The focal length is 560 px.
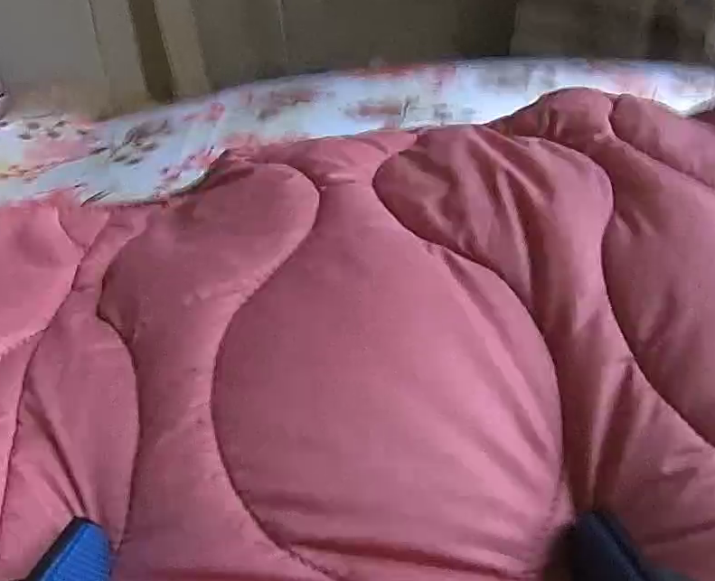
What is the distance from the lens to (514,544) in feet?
0.324

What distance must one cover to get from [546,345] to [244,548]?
8.2cm

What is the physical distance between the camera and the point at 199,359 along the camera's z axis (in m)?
0.129

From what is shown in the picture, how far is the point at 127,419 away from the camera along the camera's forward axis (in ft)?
0.401

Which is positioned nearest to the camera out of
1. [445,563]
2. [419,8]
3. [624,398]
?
[445,563]

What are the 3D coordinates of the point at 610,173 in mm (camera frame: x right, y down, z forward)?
(74, -36, 152)

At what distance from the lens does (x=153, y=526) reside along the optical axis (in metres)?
0.104

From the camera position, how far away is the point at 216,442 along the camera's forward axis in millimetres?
115

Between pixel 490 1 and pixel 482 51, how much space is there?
4.93 inches

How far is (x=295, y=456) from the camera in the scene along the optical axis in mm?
110

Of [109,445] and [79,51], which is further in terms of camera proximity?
[79,51]

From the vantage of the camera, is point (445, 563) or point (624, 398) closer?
point (445, 563)

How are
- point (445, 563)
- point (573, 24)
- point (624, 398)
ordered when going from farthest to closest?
1. point (573, 24)
2. point (624, 398)
3. point (445, 563)

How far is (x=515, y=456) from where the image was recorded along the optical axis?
0.111 m

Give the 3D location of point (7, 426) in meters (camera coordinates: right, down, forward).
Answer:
(-0.088, 0.032, 0.118)

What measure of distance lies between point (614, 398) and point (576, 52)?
0.925 meters

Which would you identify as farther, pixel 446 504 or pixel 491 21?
pixel 491 21

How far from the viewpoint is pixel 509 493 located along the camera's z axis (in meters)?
0.105

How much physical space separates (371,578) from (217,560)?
0.030 metres

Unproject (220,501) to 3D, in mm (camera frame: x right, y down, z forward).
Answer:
(-28, 42, 105)

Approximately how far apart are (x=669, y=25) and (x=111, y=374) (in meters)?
0.861

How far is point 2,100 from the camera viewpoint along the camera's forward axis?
2.991 feet

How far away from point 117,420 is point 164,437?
1.4cm
